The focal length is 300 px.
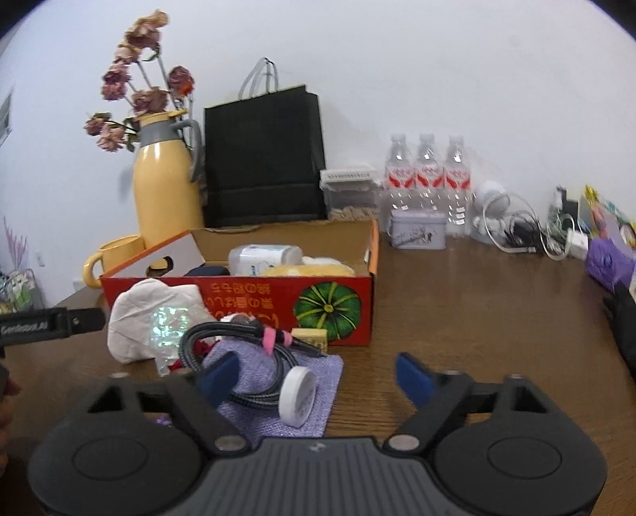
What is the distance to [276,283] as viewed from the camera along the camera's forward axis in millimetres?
251

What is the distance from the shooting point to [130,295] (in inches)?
9.13

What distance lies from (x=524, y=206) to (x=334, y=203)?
44.8 centimetres

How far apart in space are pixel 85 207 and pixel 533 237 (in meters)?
1.430

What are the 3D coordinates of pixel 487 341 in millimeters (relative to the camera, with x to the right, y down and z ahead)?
(165, 54, 251)

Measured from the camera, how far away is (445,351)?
0.247m

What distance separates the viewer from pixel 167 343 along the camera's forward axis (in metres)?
0.215

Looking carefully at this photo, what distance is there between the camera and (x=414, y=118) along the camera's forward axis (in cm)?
54.8

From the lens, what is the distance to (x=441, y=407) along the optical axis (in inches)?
2.75

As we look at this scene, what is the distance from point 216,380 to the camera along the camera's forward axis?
0.106 m

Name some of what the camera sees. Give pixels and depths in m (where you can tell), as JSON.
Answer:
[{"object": "coiled black cable", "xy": [228, 329]}, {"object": "crumpled white tissue", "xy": [135, 318], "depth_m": 0.240}, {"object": "small white round jar", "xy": [298, 397], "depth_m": 0.169}, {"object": "purple cloth", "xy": [318, 369]}, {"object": "purple packet", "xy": [608, 262]}, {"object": "red cardboard box", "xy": [258, 294], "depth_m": 0.259}]

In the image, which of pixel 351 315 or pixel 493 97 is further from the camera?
pixel 493 97

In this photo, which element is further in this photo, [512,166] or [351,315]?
[512,166]

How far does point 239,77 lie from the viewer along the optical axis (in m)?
0.582

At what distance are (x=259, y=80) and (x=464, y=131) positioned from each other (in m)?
0.493

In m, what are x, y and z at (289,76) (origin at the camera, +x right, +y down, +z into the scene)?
(-0.068, -0.492, 0.563)

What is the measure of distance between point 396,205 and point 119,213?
0.893m

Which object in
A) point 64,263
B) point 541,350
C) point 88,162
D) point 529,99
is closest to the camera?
point 541,350
